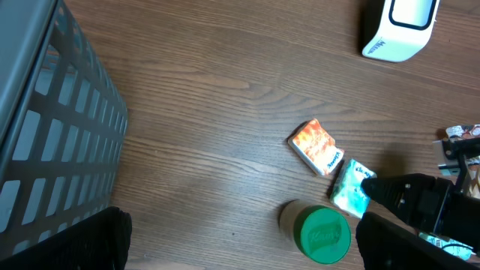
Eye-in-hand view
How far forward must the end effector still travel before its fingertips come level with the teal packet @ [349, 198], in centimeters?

About 21.1 centimeters

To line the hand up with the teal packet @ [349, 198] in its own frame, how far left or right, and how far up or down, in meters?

Right: 0.160 meters, down: 0.169 meters

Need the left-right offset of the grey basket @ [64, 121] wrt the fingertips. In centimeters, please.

Left: 11.6 centimeters

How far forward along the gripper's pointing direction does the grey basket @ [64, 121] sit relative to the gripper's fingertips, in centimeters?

About 7.6 centimeters

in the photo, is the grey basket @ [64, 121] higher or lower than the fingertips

Higher

